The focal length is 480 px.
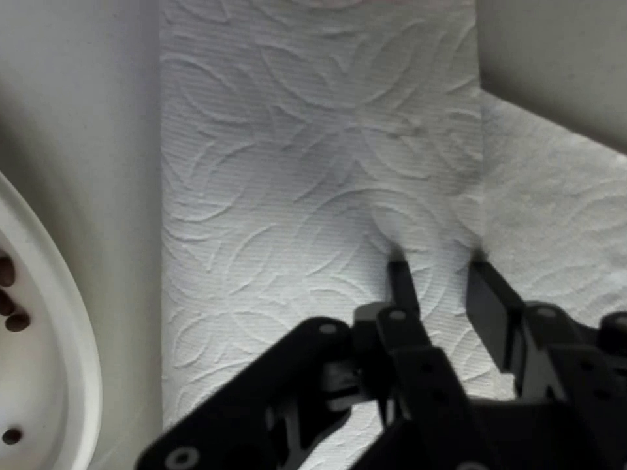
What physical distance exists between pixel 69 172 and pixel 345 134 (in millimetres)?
113

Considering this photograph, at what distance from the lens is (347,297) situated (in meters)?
0.174

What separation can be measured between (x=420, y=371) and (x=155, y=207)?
0.437ft

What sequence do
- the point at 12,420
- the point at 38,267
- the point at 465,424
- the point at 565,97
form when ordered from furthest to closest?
the point at 12,420 → the point at 38,267 → the point at 565,97 → the point at 465,424

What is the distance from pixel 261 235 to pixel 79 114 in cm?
8.3

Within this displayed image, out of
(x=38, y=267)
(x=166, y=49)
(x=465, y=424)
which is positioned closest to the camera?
(x=465, y=424)

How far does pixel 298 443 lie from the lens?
108mm

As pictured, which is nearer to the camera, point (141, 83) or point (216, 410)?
point (216, 410)

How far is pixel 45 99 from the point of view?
19.0cm

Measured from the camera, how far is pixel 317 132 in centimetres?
16.2

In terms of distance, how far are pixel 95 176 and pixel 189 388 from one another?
0.301ft

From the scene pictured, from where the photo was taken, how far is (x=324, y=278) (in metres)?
0.174

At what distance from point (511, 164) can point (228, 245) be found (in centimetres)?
10.3

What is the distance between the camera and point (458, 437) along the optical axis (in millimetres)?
74

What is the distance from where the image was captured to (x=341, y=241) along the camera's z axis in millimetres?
169

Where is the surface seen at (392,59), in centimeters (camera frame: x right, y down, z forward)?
(2.5, -5.6, 15.1)

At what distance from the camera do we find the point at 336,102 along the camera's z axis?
0.158m

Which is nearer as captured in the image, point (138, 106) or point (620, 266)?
point (620, 266)

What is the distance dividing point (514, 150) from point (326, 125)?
0.062 metres

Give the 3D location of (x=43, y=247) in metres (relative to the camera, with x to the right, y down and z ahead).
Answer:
(-0.101, 0.005, 0.190)

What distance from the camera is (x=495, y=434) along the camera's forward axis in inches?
3.31

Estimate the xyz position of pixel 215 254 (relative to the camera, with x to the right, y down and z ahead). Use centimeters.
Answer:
(-3.6, 0.7, 18.1)
